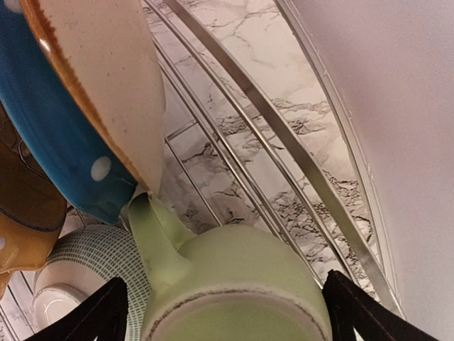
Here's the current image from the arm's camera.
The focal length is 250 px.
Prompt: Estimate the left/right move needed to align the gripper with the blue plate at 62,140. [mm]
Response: Approximately 40 millimetres left.

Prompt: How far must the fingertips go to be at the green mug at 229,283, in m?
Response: Roughly 0.040 metres.

